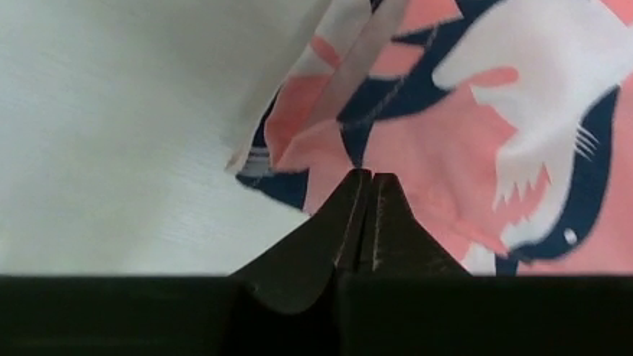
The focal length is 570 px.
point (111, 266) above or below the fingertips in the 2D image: Below
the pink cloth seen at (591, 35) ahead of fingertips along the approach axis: 44 mm
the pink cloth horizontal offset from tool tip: Right: 64 mm
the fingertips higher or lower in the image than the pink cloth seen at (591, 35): Lower
